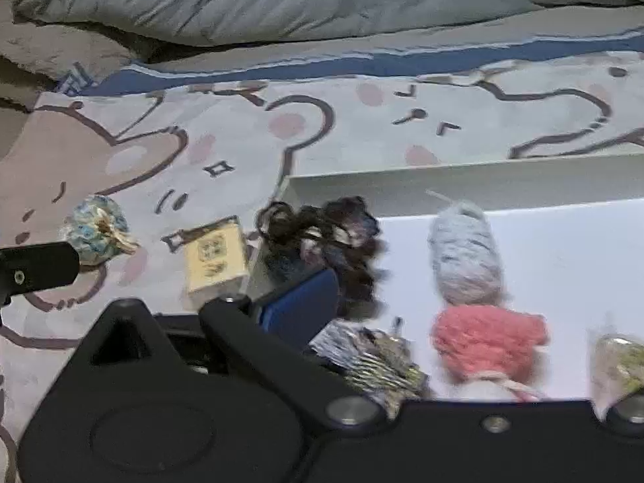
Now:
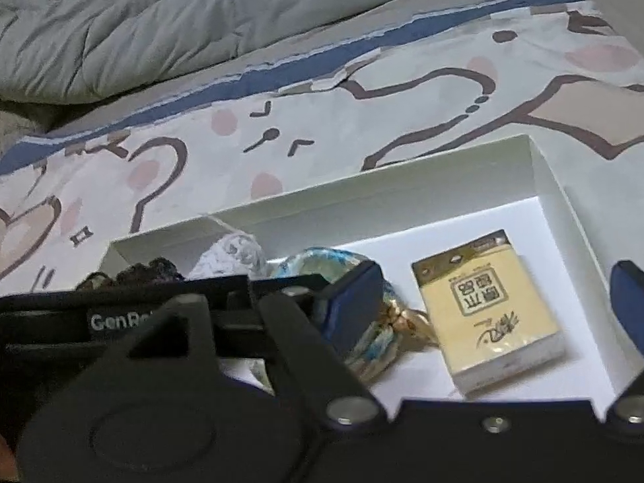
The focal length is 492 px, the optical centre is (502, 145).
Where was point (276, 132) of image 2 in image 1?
[423, 113]
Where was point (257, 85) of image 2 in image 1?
[393, 68]
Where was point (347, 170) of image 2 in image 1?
[497, 156]
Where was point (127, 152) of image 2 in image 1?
[264, 102]
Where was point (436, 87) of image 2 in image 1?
[564, 103]
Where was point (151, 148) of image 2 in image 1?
[292, 103]
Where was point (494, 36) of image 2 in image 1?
[609, 71]
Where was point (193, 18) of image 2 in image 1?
out of view
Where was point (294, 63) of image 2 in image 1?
[426, 55]
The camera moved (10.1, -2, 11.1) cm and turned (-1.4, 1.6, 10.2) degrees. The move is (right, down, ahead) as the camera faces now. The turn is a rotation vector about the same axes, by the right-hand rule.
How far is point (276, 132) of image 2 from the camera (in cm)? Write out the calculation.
Same point in image 1: (423, 113)
Lens distortion: too large to triangulate
Depth by eye ≈ 42.0 cm
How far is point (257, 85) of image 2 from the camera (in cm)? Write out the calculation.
Same point in image 1: (393, 68)
Lens distortion: too large to triangulate
Depth by eye ≈ 50.4 cm
